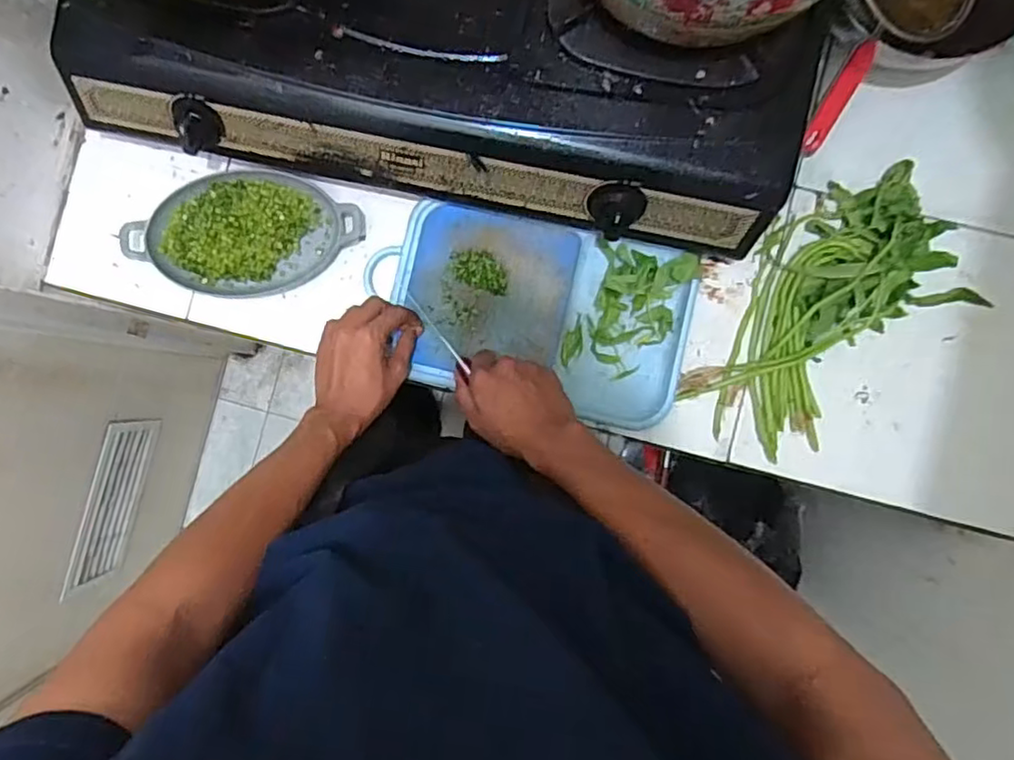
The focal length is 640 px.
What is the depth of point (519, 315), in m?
0.649
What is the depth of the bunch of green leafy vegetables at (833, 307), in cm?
63.6
